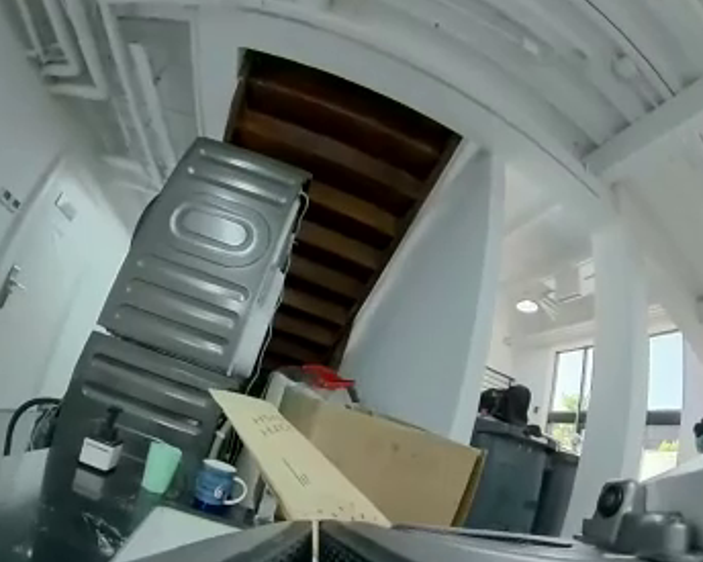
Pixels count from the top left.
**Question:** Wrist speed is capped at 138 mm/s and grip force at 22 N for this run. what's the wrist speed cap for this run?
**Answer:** 138 mm/s

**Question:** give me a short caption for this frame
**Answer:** Tilted view of a cluttered area under wooden stairs

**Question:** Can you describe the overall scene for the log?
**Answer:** The view is tilted and shows a white-walled room with dark wooden stairs overhead. Large grey ribbed panels stand on the left, with a soap-style pump bottle, a light green cup and a blue mug on a dark surface near them. An open cardboard box sits in the middle, and there are dark bins and bright windows to the right.

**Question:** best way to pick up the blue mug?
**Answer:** Grip it by the handle or around the body and keep it upright in case there's liquid inside.

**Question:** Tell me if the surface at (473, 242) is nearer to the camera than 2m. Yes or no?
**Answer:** yes

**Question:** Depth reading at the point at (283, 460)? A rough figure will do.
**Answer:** 0.14m

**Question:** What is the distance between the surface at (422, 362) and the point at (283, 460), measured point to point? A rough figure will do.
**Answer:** 1.37m

